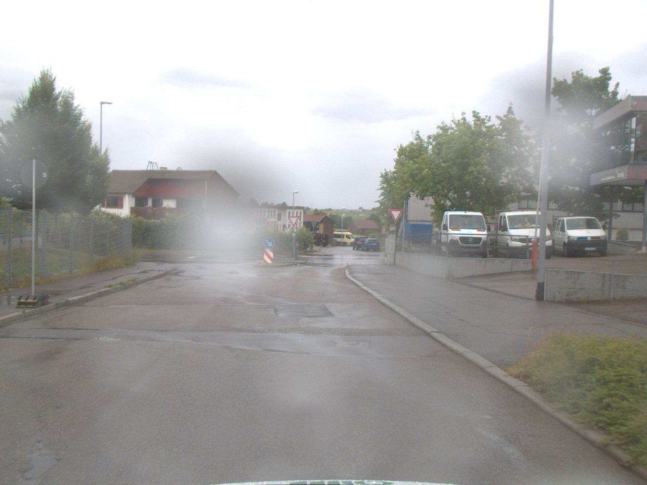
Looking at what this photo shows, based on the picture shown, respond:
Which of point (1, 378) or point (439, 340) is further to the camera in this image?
point (439, 340)

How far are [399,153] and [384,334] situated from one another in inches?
1285

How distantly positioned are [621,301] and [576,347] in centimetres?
821

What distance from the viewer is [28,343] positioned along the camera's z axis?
9.41m

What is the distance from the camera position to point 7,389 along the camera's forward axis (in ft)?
21.5

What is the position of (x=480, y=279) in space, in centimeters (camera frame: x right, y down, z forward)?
(566, 127, 2375)

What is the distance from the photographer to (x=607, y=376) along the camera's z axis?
591 centimetres

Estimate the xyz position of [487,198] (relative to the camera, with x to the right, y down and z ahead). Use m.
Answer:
(9.48, -2.43, 38.14)

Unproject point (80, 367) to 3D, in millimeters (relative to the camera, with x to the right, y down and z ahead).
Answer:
(-2922, 1430, 7790)

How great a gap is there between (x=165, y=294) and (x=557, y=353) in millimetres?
13401

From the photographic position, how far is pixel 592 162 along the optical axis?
40173 mm

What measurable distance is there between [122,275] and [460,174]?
67.5 feet

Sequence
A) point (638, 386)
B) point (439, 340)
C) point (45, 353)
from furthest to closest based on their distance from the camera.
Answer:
point (439, 340) → point (45, 353) → point (638, 386)

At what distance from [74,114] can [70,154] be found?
5.45 ft

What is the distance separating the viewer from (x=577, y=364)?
6385 millimetres

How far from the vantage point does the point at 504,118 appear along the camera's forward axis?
41319 mm

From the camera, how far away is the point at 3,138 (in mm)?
26142

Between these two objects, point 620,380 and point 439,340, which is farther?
point 439,340

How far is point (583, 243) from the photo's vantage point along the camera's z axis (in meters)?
31.6

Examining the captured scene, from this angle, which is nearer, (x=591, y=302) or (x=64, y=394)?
(x=64, y=394)

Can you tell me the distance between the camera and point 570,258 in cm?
2953

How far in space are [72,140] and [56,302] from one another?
1460 centimetres

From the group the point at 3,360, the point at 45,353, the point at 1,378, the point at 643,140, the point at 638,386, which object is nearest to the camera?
the point at 638,386
